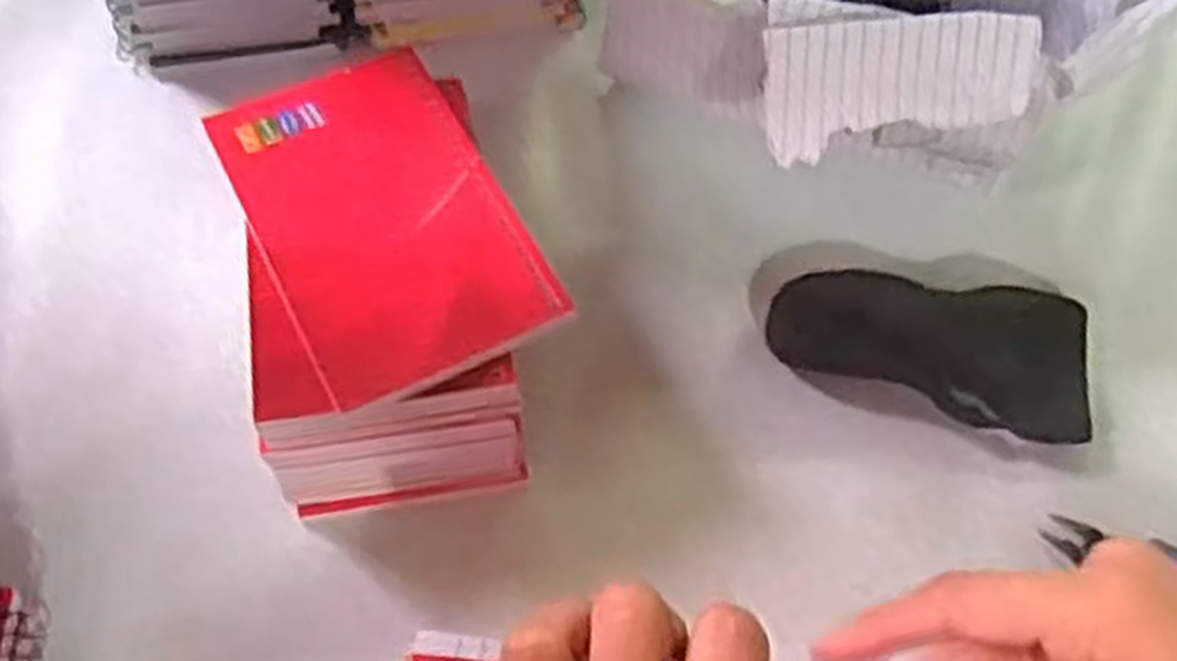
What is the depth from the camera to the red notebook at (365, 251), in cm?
38.5
